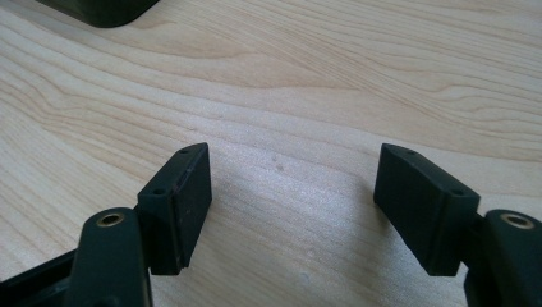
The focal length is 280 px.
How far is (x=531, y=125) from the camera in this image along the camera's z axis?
0.396 ft

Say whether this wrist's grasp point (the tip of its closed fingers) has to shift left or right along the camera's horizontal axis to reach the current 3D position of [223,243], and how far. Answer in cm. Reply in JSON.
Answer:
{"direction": "left", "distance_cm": 2.6}

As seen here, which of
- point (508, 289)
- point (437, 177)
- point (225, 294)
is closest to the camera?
point (508, 289)

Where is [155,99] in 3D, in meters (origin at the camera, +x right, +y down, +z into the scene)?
(-0.053, -0.025, 0.128)

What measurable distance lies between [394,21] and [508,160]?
0.09 metres

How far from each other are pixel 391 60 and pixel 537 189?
81 mm

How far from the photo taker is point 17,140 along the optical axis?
0.12m

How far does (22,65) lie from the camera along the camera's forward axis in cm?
13.9

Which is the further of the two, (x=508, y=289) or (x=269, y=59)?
(x=269, y=59)

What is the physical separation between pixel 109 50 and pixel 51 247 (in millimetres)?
99

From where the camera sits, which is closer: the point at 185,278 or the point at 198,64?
the point at 185,278

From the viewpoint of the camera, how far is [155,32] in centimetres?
15.0

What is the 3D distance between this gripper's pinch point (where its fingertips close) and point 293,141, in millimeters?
13

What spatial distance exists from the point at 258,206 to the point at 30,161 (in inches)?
3.79

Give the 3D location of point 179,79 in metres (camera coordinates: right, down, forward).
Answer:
(-0.044, -0.035, 0.134)

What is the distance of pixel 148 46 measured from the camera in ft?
0.48

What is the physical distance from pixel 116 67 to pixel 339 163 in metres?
0.12

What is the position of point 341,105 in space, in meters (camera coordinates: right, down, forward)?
(0.032, -0.022, 0.126)

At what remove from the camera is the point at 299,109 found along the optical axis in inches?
4.93

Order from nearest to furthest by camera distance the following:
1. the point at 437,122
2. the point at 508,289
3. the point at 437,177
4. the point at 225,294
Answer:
the point at 508,289, the point at 437,177, the point at 225,294, the point at 437,122

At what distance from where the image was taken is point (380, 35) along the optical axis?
148mm

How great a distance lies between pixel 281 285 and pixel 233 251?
20mm

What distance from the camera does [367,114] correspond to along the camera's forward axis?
0.12 meters

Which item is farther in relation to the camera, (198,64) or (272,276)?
(198,64)

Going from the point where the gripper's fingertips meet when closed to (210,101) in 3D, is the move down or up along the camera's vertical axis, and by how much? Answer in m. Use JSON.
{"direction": "up", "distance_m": 0.030}

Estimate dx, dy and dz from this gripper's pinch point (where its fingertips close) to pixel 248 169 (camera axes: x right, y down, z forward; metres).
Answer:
(-0.018, 0.000, -0.001)

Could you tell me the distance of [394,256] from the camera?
9.6cm
